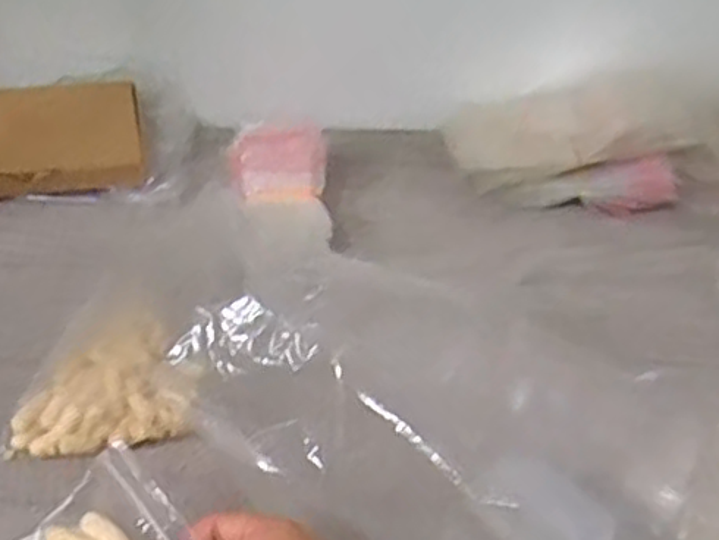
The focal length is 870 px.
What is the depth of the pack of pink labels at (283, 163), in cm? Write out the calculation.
Opposite edges: (228, 163), (326, 163)
True span ≈ 8.1 cm
Span in pixels = 326 − 228 = 98 px
Depth = focal length × true span ÷ span in pixels = 870 × 8.1 ÷ 98 = 71.9 cm
